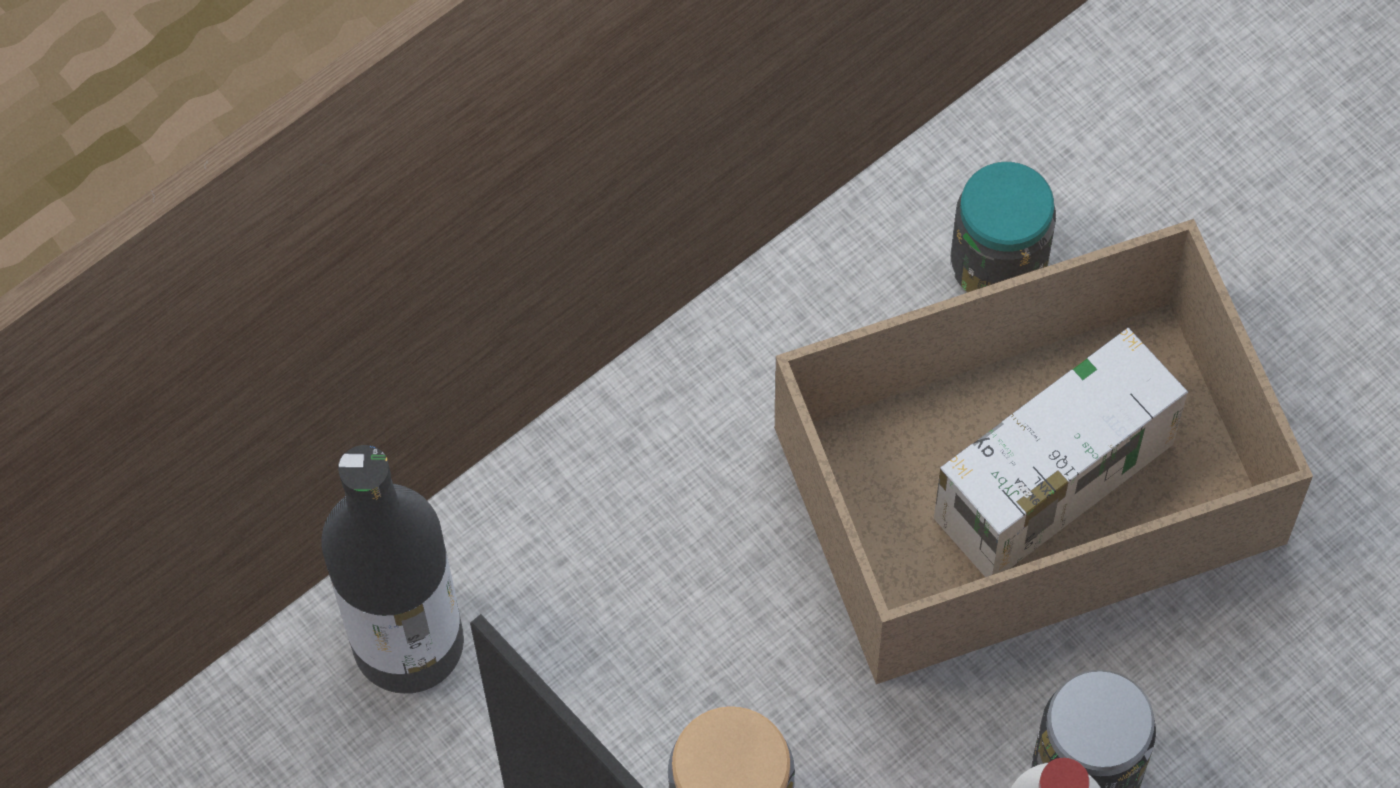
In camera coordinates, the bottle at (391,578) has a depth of 2.18 m.
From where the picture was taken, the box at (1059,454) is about 2.32 m away.
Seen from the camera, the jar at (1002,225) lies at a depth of 2.39 m.
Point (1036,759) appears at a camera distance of 2.28 m.
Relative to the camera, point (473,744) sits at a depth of 2.34 m.
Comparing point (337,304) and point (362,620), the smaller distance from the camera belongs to point (362,620).
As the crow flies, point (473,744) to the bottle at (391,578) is 0.21 m.
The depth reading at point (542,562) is 2.40 m.
